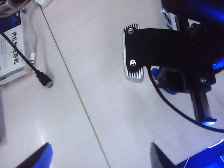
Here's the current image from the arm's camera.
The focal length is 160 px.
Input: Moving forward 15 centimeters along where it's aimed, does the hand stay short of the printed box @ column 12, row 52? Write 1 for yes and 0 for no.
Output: 1
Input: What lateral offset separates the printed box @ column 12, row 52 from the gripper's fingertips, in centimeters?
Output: left: 24.1
